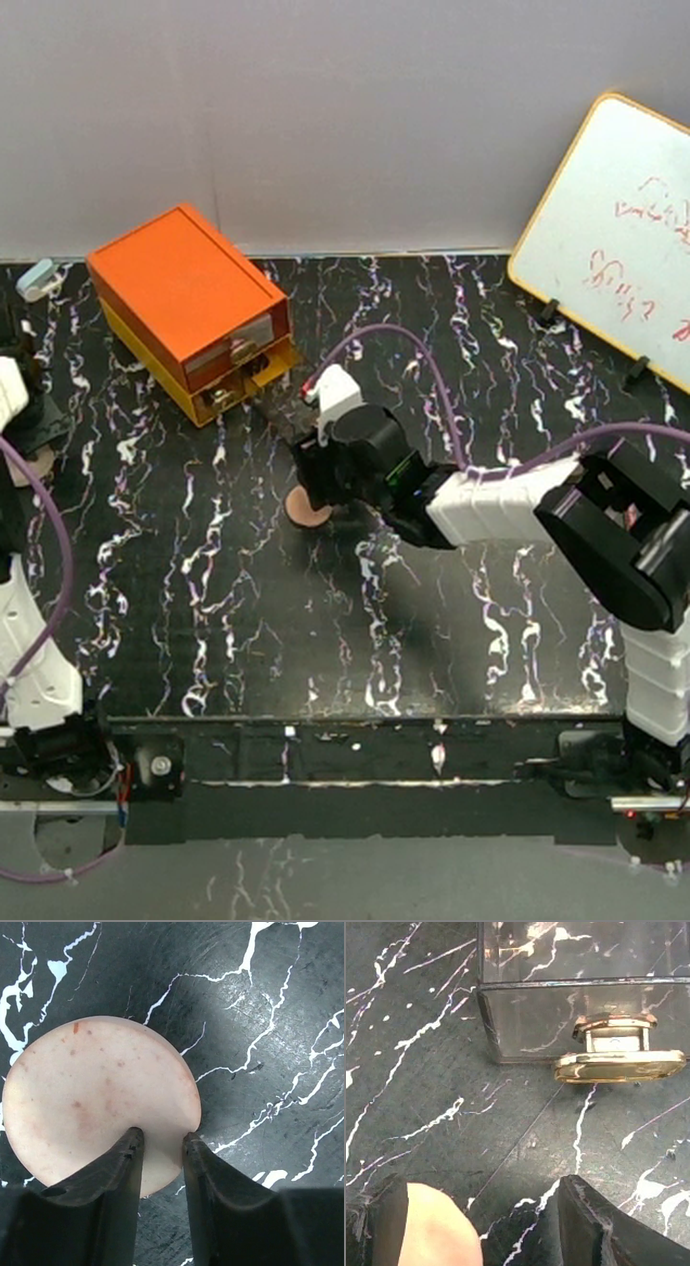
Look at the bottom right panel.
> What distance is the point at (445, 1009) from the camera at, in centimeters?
Estimated at 19.2 centimeters.
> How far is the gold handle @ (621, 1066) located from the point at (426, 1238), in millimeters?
My estimate is 88 millimeters.
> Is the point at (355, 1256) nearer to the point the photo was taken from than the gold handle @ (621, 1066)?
yes
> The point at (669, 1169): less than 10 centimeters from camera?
no
